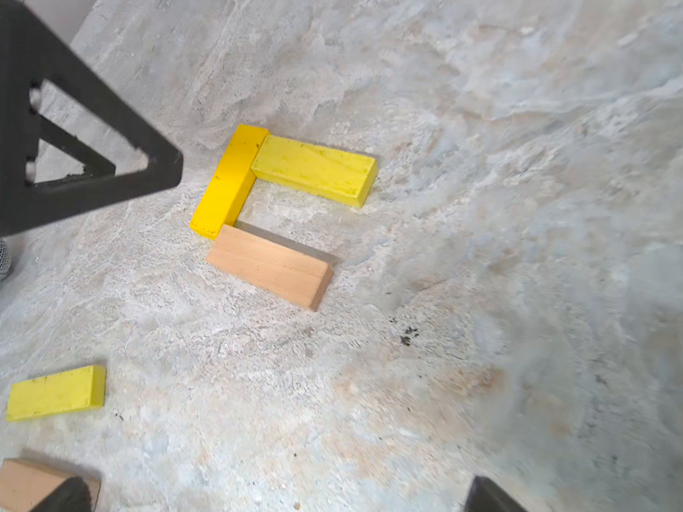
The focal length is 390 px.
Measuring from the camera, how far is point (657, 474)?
193 mm

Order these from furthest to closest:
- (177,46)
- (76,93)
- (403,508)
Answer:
1. (177,46)
2. (403,508)
3. (76,93)

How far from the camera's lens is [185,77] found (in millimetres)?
376

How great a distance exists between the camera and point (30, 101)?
11.5cm

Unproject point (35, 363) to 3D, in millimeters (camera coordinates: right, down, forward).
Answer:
(-271, 88, 298)

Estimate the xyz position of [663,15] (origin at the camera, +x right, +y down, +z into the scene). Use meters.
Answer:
(0.182, -0.131, 0.273)

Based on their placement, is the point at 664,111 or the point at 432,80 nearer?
the point at 664,111

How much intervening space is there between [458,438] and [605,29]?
0.248m

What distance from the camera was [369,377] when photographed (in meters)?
0.234

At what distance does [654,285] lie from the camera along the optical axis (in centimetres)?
22.1

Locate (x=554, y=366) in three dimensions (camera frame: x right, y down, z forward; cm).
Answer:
(10.3, 5.2, 21.6)

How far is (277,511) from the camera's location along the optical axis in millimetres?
217

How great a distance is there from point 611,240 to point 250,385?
0.710ft

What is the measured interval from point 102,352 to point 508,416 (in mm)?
286

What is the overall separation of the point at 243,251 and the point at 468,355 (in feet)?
0.502

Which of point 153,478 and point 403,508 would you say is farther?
point 153,478

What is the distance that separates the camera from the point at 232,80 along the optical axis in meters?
0.355

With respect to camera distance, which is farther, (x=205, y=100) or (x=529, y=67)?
(x=205, y=100)

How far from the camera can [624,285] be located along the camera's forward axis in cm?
22.4

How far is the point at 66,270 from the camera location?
326 millimetres

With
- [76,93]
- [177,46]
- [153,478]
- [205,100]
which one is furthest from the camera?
[177,46]

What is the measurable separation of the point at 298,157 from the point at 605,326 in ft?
0.658

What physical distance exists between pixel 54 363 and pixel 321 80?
31.8cm
